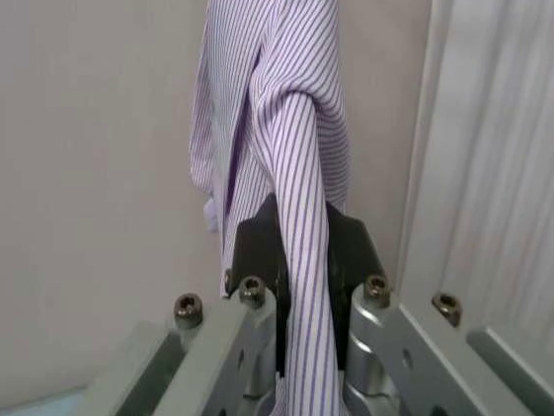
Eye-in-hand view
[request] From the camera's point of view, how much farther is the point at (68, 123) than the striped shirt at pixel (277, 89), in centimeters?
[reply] by 37.4 cm
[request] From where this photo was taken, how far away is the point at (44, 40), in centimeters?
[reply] That's 46.7 cm.
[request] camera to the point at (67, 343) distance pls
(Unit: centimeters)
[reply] 64.2 cm from the camera.
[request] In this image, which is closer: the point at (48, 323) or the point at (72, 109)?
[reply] It's the point at (72, 109).
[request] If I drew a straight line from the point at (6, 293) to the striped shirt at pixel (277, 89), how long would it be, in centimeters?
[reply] 68.6 cm
